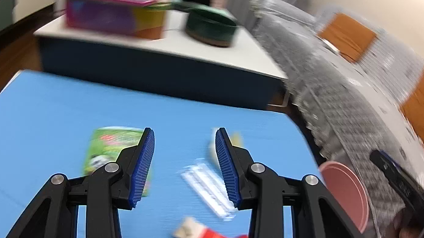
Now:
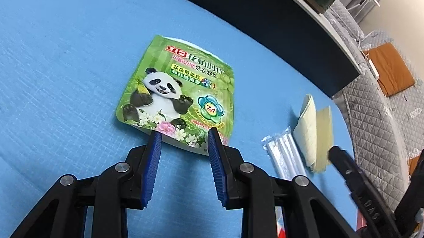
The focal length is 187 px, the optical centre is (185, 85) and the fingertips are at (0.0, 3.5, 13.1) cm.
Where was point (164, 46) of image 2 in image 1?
[99, 136]
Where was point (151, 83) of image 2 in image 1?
[94, 162]
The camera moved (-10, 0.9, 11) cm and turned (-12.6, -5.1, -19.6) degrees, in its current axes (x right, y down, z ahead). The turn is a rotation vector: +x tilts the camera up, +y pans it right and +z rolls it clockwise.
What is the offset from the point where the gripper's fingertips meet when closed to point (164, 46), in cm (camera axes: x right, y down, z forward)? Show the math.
Match in image 1: (99, 136)
Lens distortion: too large to triangulate
Estimated depth ≈ 17.0 cm
Right of the camera ≈ -2.0 cm
Down from the camera ≈ -3.7 cm
From the fingertips = (right, down, depth) − fingertips = (-2.0, -3.7, 17.0) − (0.0, 3.5, 13.1) = (-2.0, -7.2, 3.9) cm
Would closing now pinch that exact spot? no
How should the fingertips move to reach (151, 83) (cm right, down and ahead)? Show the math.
Match in image 1: (94, 162)
Lens distortion: too large to triangulate
Estimated depth ≈ 13.8 cm
Right of the camera = (x − centre x) × depth / focal length = (151 − 185) × 13.8 / 187 = -2.5 cm
Down from the camera = (y − centre y) × depth / focal length = (83 − 85) × 13.8 / 187 = -0.1 cm
From the fingertips = (right, down, depth) − fingertips = (-2.5, -0.1, 13.8) − (0.0, 3.5, 13.1) = (-2.5, -3.6, 0.7) cm
Would closing now pinch that exact spot? no
